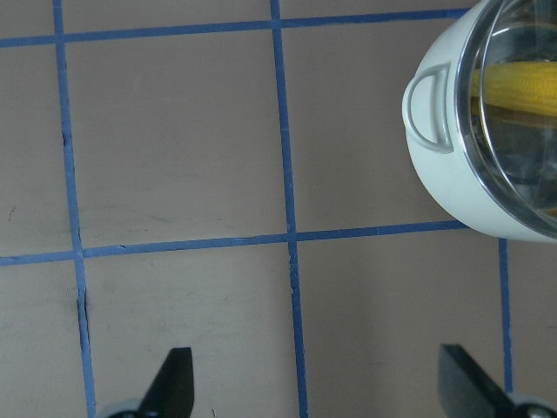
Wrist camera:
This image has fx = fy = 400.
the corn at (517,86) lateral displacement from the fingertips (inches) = 8.0 right
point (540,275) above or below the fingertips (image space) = above
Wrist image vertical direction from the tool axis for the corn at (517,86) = up
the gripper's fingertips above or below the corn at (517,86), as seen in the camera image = below
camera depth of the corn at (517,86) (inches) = 14.4
